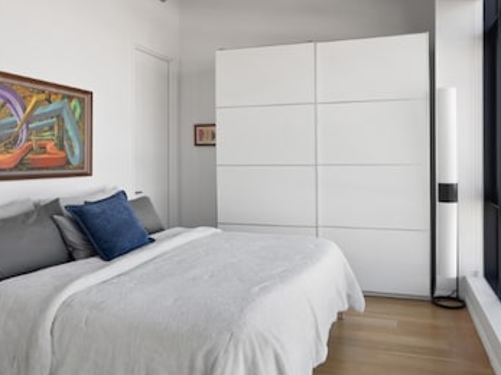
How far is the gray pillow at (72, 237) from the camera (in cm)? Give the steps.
Edge pixels: (61, 214), (85, 259)
Real span ≈ 29.3 cm
Apparent span = √((85 - 61)² + (259 - 214)²) = 51 px
Focal length ≈ 470 px
Depth = focal length · real span / apparent span = 470 · 29.3 / 51 = 270.0 cm
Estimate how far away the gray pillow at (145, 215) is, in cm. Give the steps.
Edge pixels: (137, 196), (157, 233)
Real span ≈ 31.0 cm
Apparent span = √((157 - 137)² + (233 - 196)²) = 42 px
Depth = focal length · real span / apparent span = 470 · 31.0 / 42 = 346.9 cm
